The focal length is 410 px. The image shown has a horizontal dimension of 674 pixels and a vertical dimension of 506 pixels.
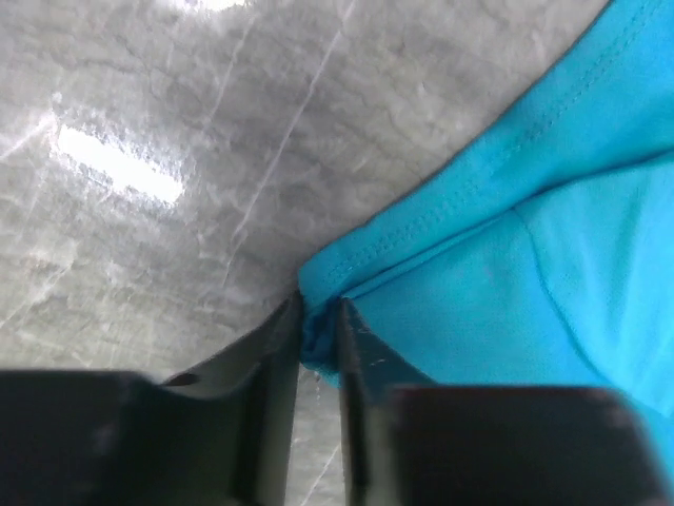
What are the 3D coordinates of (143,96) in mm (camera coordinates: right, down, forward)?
(-54, -45, 115)

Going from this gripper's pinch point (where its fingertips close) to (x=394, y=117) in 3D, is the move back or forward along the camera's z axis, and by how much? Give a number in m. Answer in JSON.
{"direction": "back", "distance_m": 0.018}

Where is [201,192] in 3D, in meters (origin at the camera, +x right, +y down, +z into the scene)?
(-0.042, -0.020, 0.129)

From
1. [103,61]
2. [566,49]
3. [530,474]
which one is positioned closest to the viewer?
[530,474]

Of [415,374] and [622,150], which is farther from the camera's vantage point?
[622,150]

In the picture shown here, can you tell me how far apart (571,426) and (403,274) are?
120 millimetres

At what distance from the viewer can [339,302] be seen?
13.8 cm

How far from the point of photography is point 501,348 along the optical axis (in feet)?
0.540

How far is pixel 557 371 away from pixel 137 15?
194 millimetres

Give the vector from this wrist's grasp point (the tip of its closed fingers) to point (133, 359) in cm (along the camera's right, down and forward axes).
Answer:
(-6.8, 2.1, 0.1)

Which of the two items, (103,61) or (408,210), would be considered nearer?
(103,61)

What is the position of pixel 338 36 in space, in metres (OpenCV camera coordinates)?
(0.001, -0.063, 0.118)

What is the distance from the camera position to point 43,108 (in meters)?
0.111

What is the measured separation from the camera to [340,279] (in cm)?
14.6

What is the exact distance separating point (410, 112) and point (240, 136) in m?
0.054

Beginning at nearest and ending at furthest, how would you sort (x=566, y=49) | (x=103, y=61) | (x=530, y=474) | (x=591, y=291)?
(x=530, y=474) < (x=103, y=61) < (x=566, y=49) < (x=591, y=291)

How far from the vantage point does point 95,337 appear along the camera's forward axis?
14.3cm

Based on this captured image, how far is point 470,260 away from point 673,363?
0.118 meters

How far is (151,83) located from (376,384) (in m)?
0.100

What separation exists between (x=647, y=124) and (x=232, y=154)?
0.143m

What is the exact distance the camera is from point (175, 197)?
0.422 ft

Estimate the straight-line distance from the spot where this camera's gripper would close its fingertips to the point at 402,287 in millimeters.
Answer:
31

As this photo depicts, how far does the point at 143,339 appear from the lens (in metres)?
0.148

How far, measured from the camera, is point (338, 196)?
0.139 m

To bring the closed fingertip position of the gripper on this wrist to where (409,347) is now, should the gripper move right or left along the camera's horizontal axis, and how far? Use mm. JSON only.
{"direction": "right", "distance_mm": 34}

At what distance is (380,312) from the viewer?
15.4cm

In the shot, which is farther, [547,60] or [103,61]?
[547,60]
